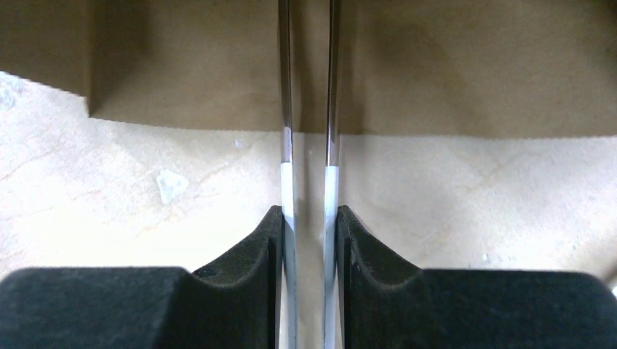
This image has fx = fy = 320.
For this image, determine the depth of the point at [346, 237]. (in m)
Answer: 0.104 meters.
Please compute the straight-line distance between the point at [17, 161] and the point at [600, 105]. (in m)
Answer: 0.302 meters.
farther from camera: the point at [431, 277] or the point at [580, 235]?
Answer: The point at [580, 235].
Give me the direct distance from the point at [431, 277] to the point at [208, 94]. (in m)
Answer: 0.153 meters.
The point at [580, 235] from the point at [0, 213], distance in m?
Answer: 0.301 meters.
What depth does the camera see the point at [208, 94] at in m?
Answer: 0.161 meters.
Report the depth value at the point at [17, 161]. (in m)
Answer: 0.169 meters.
